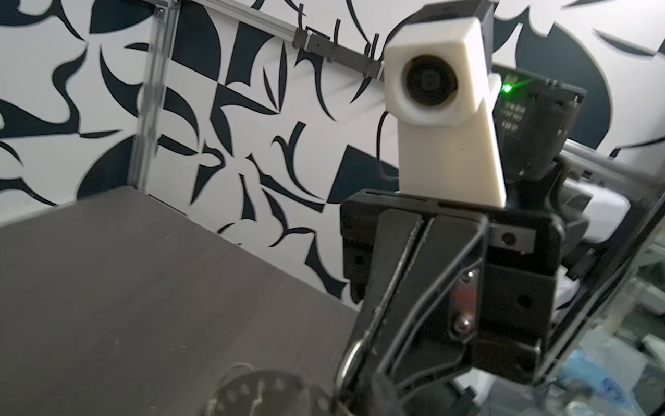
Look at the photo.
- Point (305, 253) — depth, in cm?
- 83.9 centimetres from the camera.
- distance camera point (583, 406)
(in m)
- Somewhere near 0.669 metres.
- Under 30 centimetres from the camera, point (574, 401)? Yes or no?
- no
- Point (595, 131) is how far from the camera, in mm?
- Point (595, 131) sits about 612 millimetres away.
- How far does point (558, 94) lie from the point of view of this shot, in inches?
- I'd estimate 7.4 inches.
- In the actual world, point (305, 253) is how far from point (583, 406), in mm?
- About 619 millimetres, straight-line.
